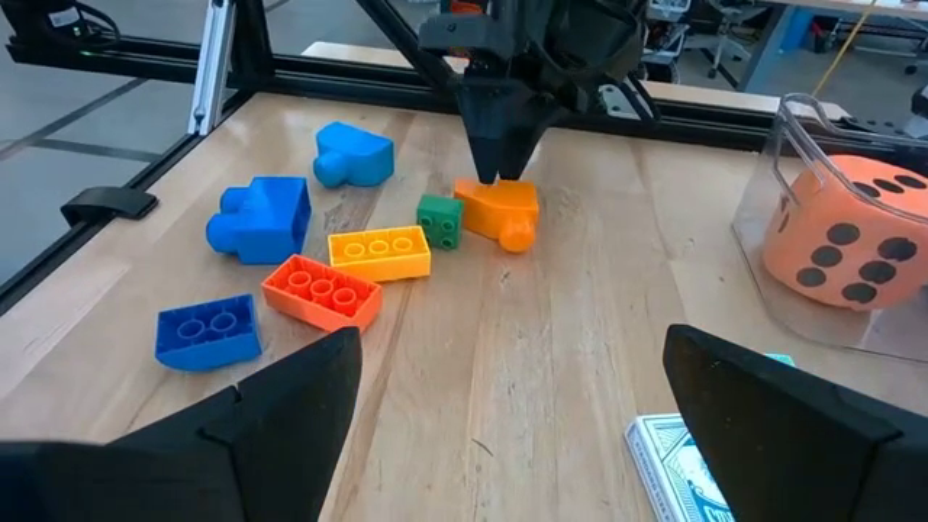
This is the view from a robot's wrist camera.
The real width of the orange brick @ <316, 295> is roughly 3.6 centimetres.
Measured along its longest side, the orange brick @ <316, 295> is about 6.8 centimetres.
Along the camera's viewing axis, the orange brick @ <316, 295> is 27.4 centimetres out.
The depth of the blue brick @ <255, 231> is 30.0 centimetres.
